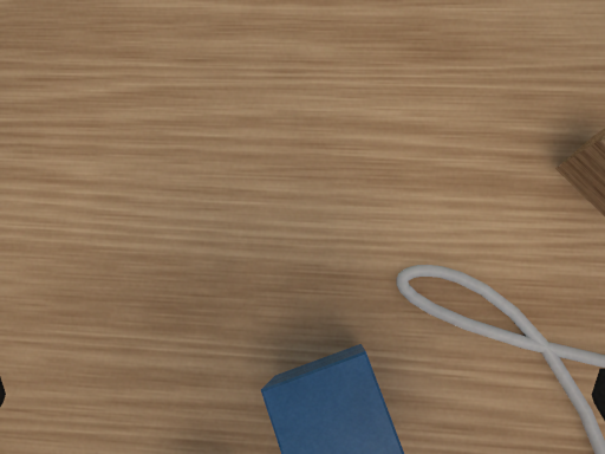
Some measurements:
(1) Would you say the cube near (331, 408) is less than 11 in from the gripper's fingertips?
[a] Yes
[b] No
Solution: a
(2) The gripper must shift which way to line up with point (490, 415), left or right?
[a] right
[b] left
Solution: a
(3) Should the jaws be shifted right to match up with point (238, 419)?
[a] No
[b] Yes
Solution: a
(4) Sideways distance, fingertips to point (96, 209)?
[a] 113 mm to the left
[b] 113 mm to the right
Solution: a
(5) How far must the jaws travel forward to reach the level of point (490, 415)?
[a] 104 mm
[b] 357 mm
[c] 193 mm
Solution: a
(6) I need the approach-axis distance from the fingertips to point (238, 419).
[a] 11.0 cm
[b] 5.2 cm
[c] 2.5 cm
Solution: a
